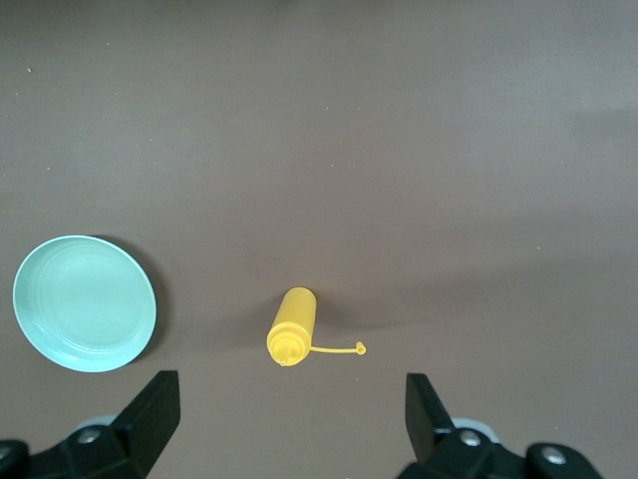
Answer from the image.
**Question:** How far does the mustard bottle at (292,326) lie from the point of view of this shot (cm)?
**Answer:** approximately 41.4 centimeters

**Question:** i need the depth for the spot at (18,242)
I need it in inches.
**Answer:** approximately 21.2 inches

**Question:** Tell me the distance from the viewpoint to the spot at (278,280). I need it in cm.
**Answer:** approximately 54.2 centimeters

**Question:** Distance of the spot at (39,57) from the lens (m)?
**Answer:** approximately 0.495 meters

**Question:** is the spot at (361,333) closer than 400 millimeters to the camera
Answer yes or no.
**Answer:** no

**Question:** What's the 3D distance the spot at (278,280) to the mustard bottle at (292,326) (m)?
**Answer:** approximately 0.137 meters

